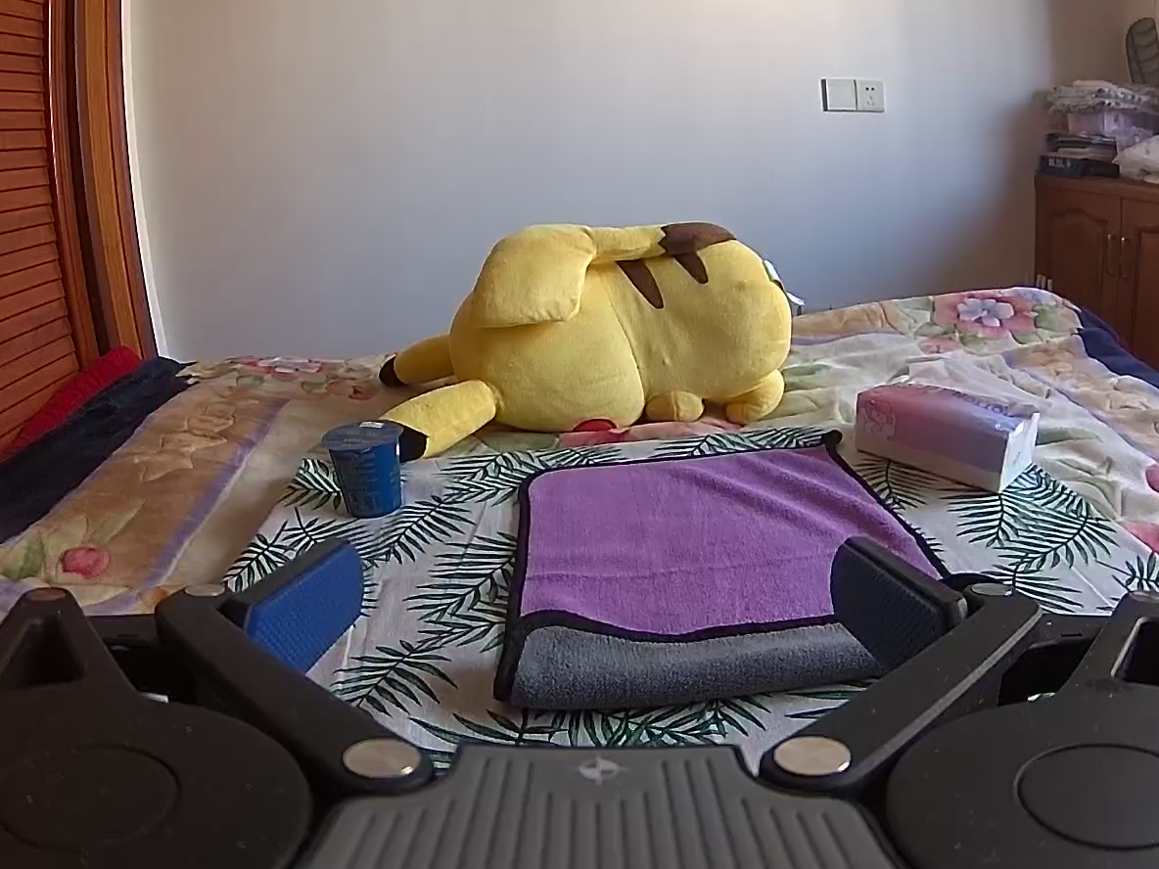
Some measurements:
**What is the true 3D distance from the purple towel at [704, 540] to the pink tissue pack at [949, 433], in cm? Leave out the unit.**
23.8

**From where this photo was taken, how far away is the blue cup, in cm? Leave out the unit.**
56.0

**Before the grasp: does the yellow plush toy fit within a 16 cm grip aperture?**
No.

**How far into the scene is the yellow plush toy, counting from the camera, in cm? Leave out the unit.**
78.5

